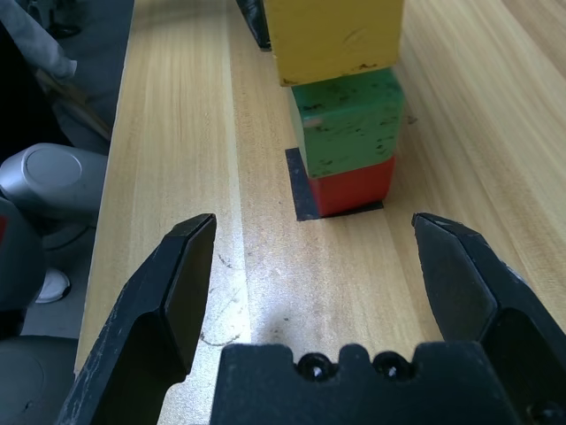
I need the actual distance from the red block located at (x=351, y=189) to the green block located at (x=349, y=119), not the on-screen one.
Around 5.2 cm.
So how far away from us is the red block located at (x=351, y=189) in this picture?
I'd estimate 18.2 cm.
Which is the more faraway one, point (x=238, y=263) or the green block located at (x=349, y=119)?
Farther: point (x=238, y=263)
From the camera's point of view, is point (x=279, y=357) or point (x=314, y=265) farther away?
Point (x=314, y=265) lies farther out.
Work out which of point (x=96, y=196) and point (x=116, y=219) is closer to the camera.
The nearer one is point (x=116, y=219).
Of the two, point (x=403, y=193) and point (x=12, y=197), which one is farther back?
Point (x=12, y=197).
